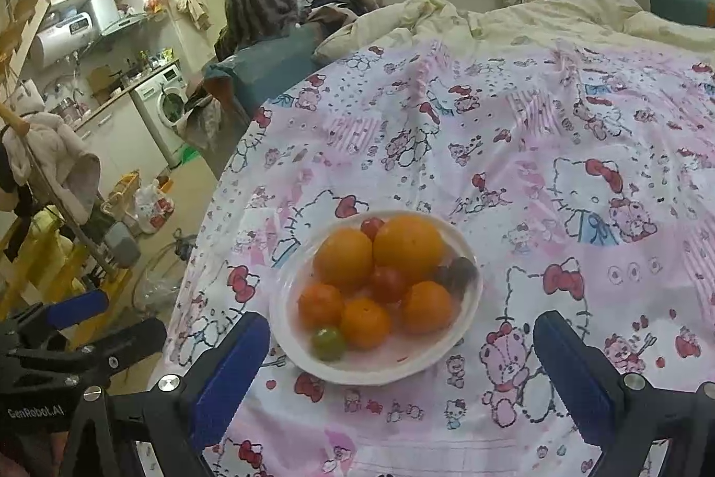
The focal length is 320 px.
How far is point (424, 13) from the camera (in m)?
0.902
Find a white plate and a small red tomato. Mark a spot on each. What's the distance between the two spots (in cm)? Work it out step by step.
White plate: pixel (403, 355), depth ≈ 24.6 cm
Small red tomato: pixel (389, 286), depth ≈ 26.3 cm
Gap across the image ≈ 5.6 cm
Depth gap = 26.3 - 24.6 = 1.7 cm
Straight-line distance = √(gap across the image² + depth gap²) = √(5.6² + 1.7²) = 5.9 cm
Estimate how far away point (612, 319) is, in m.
0.220
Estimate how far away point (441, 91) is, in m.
0.573
